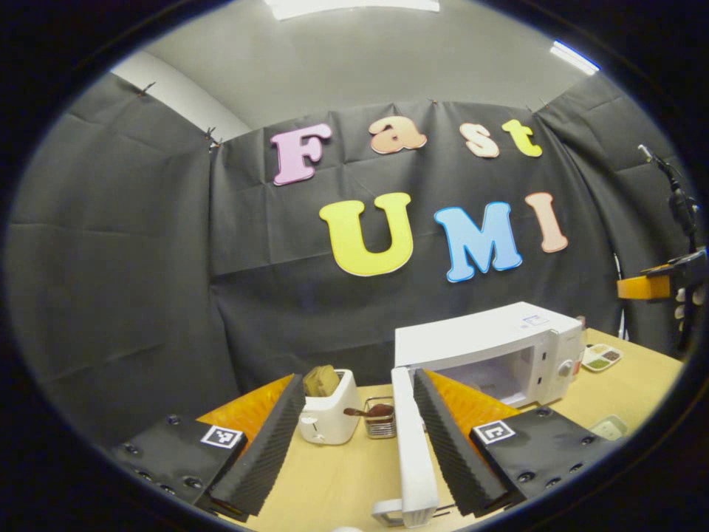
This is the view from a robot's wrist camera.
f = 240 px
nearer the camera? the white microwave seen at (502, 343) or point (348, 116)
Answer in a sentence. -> Of the white microwave seen at (502, 343) and point (348, 116), the one in front from the camera's view is the white microwave seen at (502, 343).
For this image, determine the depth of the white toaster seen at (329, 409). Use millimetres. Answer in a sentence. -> The z-distance from the camera to the white toaster seen at (329, 409) is 433 mm.
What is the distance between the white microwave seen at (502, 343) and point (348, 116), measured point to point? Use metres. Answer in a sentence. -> Taking depth into account, the white microwave seen at (502, 343) and point (348, 116) are 1.260 m apart.
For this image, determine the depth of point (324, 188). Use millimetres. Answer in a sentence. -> Point (324, 188) sits 925 mm from the camera.
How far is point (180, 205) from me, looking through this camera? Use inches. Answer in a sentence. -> In camera coordinates, point (180, 205) has a depth of 27.7 in.
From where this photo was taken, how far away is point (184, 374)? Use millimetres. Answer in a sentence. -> The range from the camera to point (184, 374) is 543 mm.
